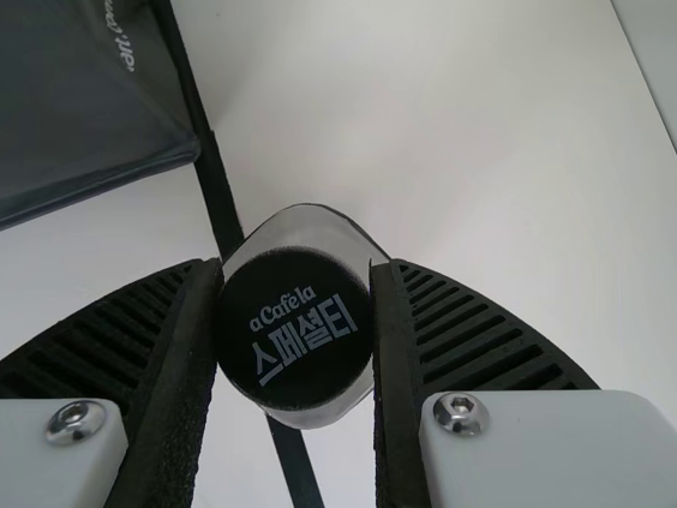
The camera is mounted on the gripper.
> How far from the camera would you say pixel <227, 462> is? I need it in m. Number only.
0.300
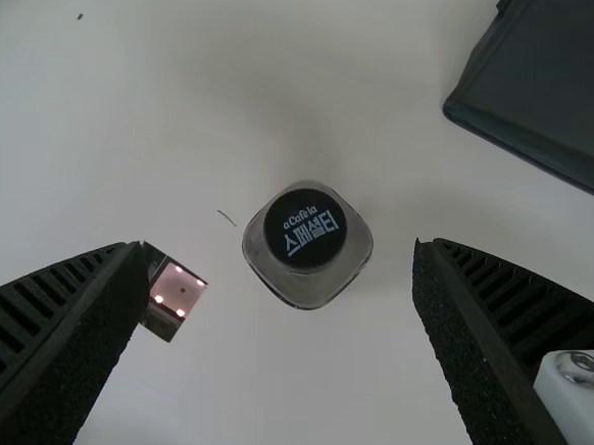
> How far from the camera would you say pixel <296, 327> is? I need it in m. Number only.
0.335
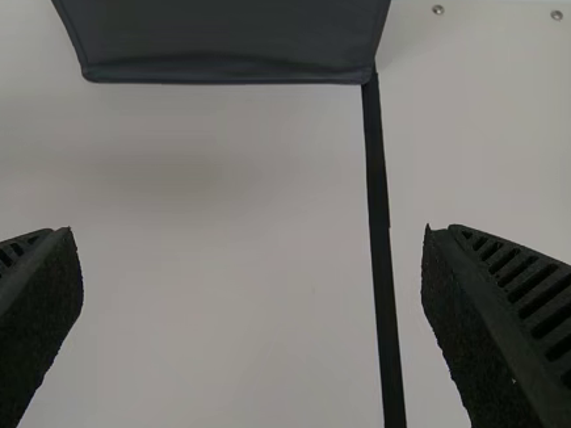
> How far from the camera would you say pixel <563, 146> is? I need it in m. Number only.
0.518
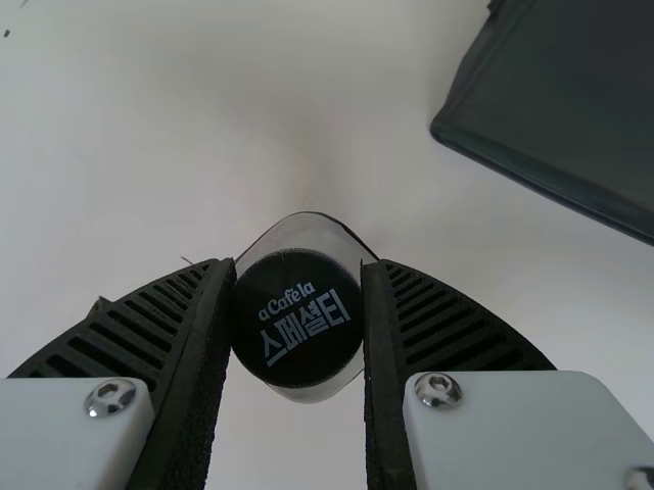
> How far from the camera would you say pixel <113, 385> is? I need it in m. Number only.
0.064
